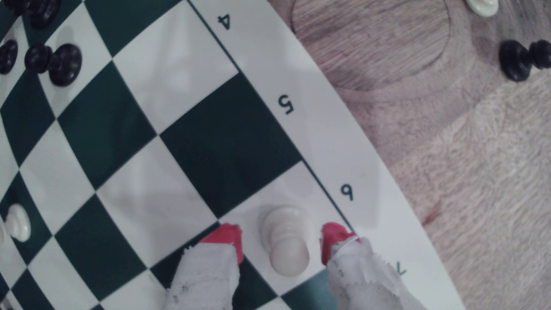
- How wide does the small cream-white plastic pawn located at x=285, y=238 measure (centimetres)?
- 1.8 cm
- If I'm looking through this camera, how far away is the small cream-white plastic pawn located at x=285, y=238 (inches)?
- 3.9 in
